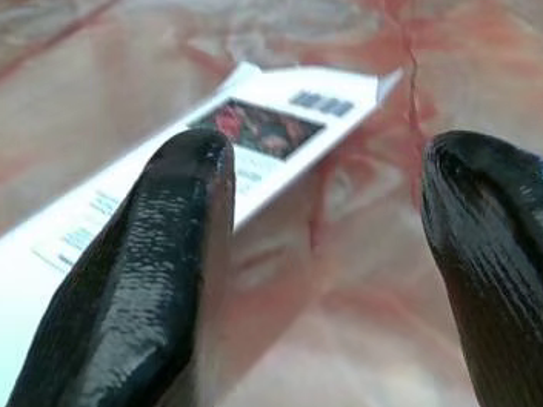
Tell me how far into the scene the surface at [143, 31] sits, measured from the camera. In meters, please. 0.433
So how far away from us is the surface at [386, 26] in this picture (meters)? 0.388
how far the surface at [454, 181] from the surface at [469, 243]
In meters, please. 0.009
